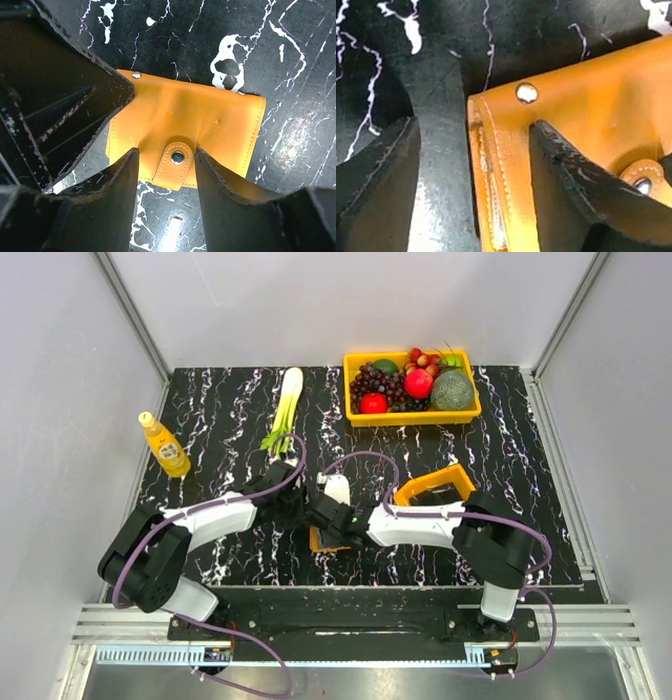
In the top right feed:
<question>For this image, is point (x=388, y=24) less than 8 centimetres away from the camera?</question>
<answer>nope</answer>
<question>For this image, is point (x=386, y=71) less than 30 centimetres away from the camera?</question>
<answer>yep</answer>
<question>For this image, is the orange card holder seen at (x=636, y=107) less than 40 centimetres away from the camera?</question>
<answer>yep</answer>
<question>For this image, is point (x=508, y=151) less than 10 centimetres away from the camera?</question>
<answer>nope</answer>
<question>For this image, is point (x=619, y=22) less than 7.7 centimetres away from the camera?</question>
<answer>nope</answer>
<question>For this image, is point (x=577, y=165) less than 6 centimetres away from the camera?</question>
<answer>nope</answer>
